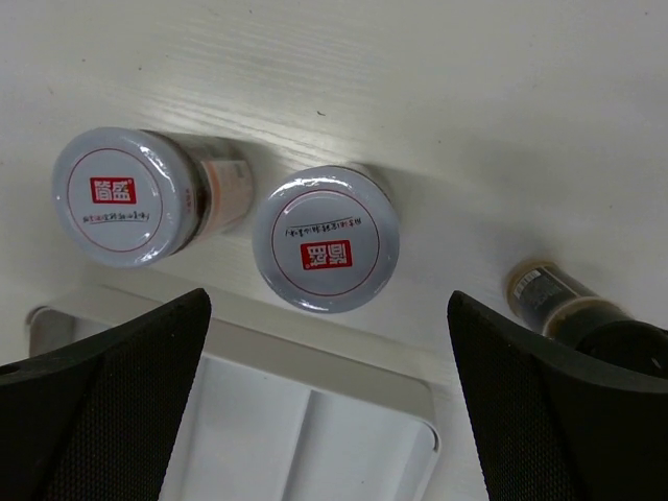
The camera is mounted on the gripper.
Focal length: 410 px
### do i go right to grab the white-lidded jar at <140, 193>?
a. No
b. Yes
a. No

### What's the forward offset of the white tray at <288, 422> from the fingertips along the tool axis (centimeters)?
1.0 cm

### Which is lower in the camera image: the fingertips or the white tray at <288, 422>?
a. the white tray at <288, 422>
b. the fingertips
a. the white tray at <288, 422>

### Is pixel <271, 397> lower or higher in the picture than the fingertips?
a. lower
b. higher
a. lower

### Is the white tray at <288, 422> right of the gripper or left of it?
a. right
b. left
b. left

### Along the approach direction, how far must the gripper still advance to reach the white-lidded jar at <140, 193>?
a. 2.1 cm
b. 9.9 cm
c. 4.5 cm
c. 4.5 cm

